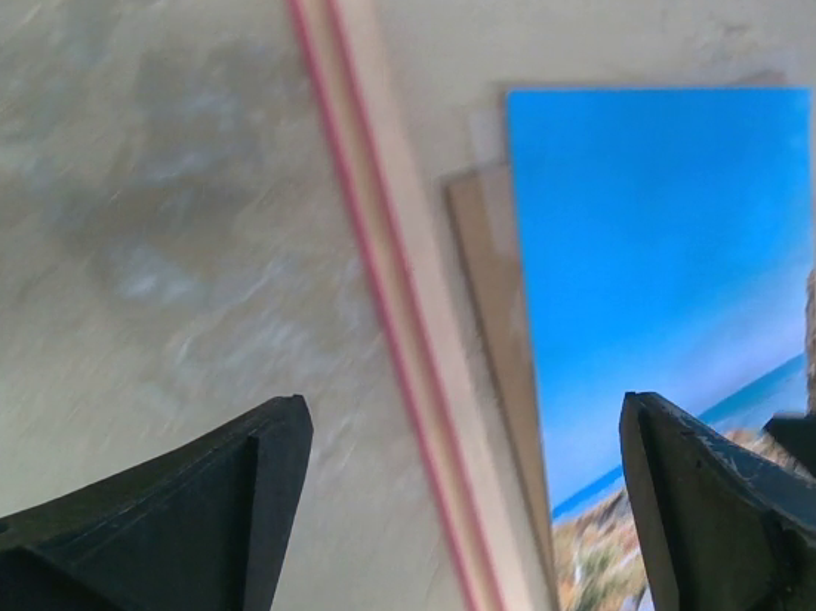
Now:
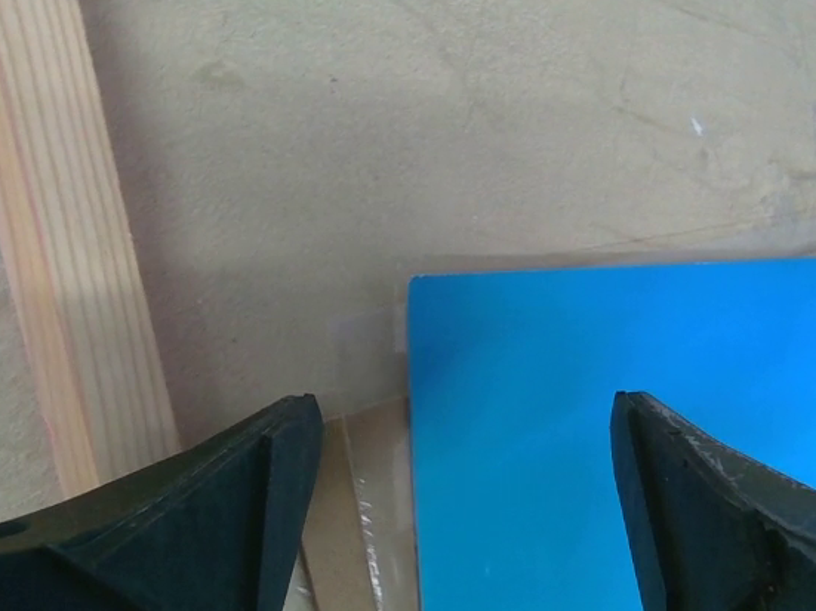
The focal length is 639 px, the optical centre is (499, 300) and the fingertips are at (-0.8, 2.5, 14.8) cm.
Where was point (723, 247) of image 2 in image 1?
[680, 80]
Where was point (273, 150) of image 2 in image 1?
[424, 10]
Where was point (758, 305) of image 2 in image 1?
[704, 122]
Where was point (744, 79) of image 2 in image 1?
out of view
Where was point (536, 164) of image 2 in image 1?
[564, 20]
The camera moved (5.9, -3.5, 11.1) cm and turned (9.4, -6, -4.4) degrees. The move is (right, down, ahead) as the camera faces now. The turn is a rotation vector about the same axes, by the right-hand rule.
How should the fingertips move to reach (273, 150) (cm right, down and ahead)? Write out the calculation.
In image 1: (424, 10)
Lens distortion: small
Without the rotation = (424, 10) rotated by (-9.4, 6, 4.4) degrees = (511, 128)
Shift in x = 511 - 273 = 238 px
Pixels from centre = 511 - 499 = 12 px
Depth = (focal length * move right - pixels from centre * move ahead) / shift = (639 * 5.9 - 12 * 11.1) / 238 = (3770.1 - 133.2) / 238 = 3636.9 / 238 = 15.3 cm
Right of the camera = (x - centre x) * depth / focal length = (273 - 499) * 15.3 / 639 = -5.4 cm
Down from the camera = (y - centre y) * depth / focal length = (150 - 300) * 15.3 / 639 = -3.6 cm
From the fingertips = (right, down, depth) - fingertips = (-5.4, -3.6, 15.3) - (-0.8, 2.5, 14.8) = (-4.6, -6.1, 0.5) cm
Is that point where the fingertips would close? no
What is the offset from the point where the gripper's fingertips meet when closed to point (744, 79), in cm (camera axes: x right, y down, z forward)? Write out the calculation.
In image 1: out of view, so can't triangulate
Depth ~ 26.4 cm
Right of the camera = (x - centre x) * depth / focal length = (744 - 499) * 26.4 / 639 = 10.1 cm
Down from the camera = (y - centre y) * depth / focal length = (79 - 300) * 26.4 / 639 = -9.1 cm
From the fingertips = (right, down, depth) - fingertips = (10.1, -9.1, 26.4) - (-0.8, 2.5, 14.8) = (10.9, -11.6, 11.6) cm
Is that point where the fingertips would close? no
